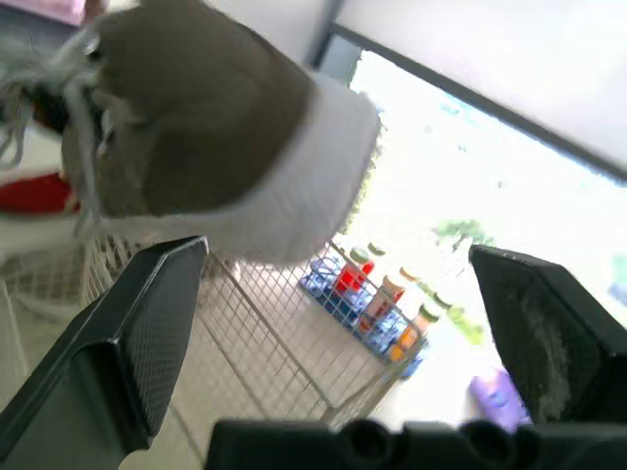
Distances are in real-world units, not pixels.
1. What's the spatial distance between point (181, 276) and point (502, 252)?
About 7.6 cm.
2. Please tell me the depth of point (145, 284) as seen from the camera.
About 7.1 cm.
3. Check if point (510, 352) is closer to camera than point (87, 340).
No.
